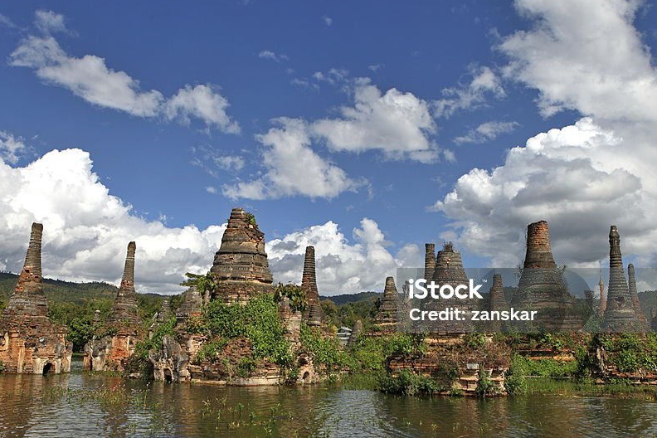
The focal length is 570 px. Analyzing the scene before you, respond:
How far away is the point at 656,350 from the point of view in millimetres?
27882

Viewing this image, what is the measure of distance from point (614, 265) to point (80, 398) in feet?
97.4

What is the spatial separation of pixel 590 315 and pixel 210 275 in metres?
23.7

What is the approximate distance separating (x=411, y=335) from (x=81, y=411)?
13.2 meters

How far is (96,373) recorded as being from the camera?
35104 millimetres

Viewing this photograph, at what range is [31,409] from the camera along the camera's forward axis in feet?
60.6

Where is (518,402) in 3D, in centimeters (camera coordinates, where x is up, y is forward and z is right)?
(-674, 2135, 697)

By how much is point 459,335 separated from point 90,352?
84.3 feet

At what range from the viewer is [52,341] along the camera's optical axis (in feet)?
113

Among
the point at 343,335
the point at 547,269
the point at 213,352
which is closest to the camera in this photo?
the point at 213,352

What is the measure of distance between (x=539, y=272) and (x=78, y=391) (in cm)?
2506

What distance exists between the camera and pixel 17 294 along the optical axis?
34062mm

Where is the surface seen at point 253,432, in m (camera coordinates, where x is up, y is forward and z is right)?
(-5.53, 14.89, -1.95)

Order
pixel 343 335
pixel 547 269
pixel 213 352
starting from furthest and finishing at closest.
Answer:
pixel 343 335
pixel 547 269
pixel 213 352

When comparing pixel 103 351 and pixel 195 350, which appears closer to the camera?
pixel 195 350

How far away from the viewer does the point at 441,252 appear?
38869 mm

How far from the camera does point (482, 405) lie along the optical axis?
20505 millimetres

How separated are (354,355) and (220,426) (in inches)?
913

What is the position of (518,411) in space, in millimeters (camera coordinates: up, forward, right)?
(-6316, 19050, 6194)

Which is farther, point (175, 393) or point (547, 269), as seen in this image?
point (547, 269)

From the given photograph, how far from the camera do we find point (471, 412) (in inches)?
735

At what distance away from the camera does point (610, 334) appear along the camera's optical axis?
29.3 m

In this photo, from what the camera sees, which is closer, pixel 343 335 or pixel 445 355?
pixel 445 355
